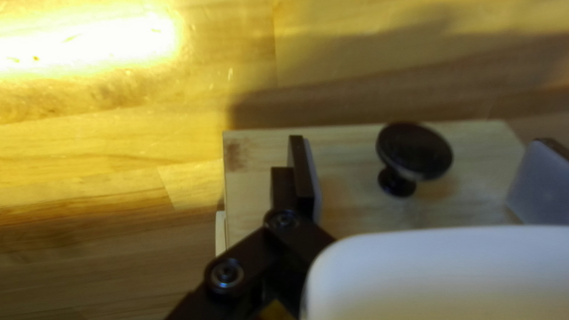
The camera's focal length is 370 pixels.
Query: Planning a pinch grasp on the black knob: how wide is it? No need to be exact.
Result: 1 inch
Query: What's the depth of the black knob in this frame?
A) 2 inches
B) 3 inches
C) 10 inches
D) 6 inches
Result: D)
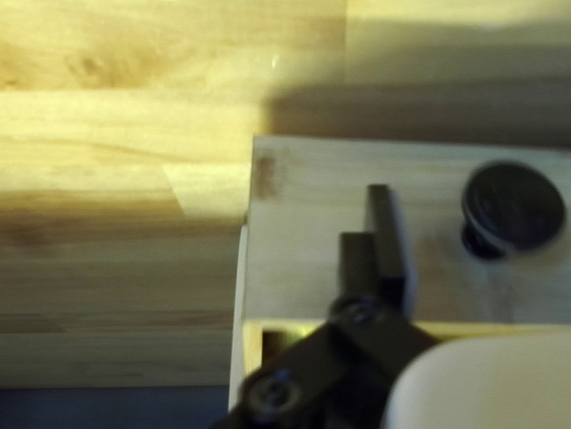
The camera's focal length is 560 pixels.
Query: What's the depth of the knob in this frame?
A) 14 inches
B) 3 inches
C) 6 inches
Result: C)
